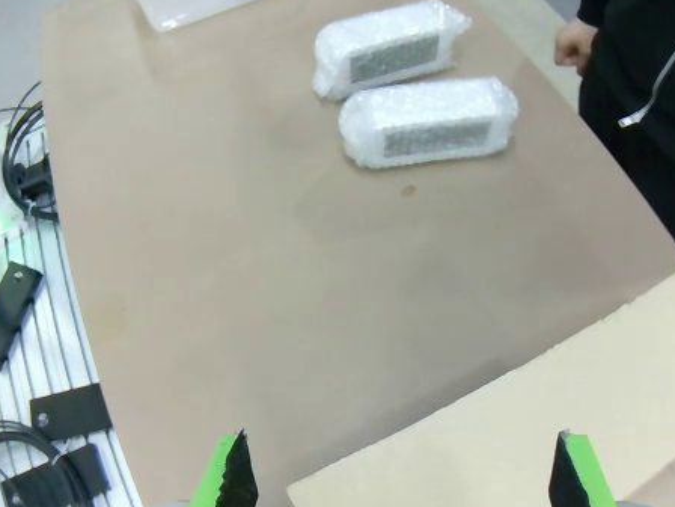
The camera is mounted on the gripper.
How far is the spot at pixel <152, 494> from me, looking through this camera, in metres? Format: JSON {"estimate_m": 0.429}
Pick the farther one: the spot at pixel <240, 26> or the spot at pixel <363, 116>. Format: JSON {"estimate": "spot at pixel <240, 26>"}
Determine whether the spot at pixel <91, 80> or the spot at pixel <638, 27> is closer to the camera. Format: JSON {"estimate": "spot at pixel <638, 27>"}
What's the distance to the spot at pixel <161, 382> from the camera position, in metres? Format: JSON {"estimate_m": 0.475}
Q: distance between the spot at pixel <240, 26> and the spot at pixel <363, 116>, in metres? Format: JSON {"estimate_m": 0.293}
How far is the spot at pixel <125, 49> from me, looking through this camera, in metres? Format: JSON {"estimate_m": 0.682}
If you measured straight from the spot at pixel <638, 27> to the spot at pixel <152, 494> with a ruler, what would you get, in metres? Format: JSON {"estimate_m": 0.745}
